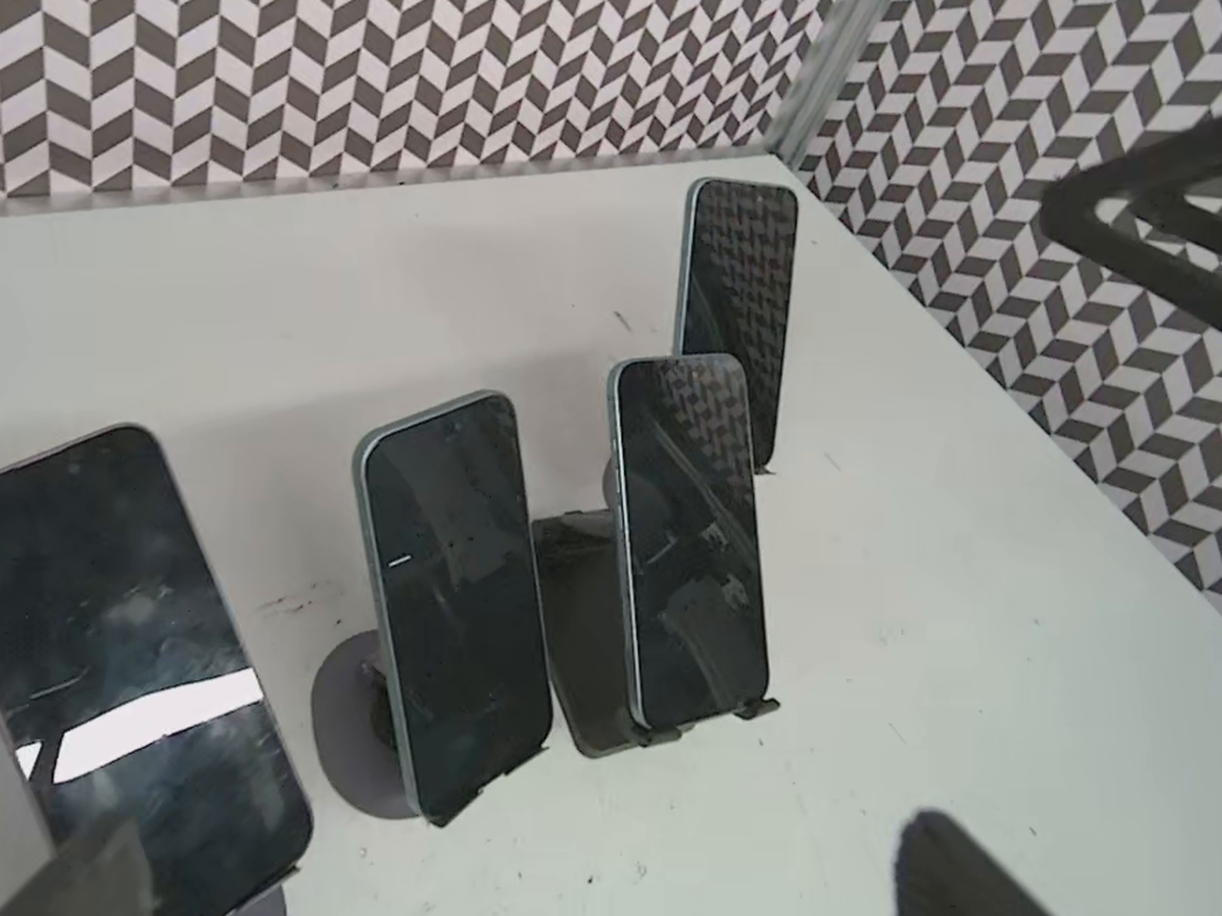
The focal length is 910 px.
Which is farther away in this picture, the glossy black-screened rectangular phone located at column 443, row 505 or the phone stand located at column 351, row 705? the phone stand
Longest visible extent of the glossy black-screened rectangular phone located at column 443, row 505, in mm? 147 mm
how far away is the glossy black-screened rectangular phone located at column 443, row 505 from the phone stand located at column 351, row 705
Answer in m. 0.125 m
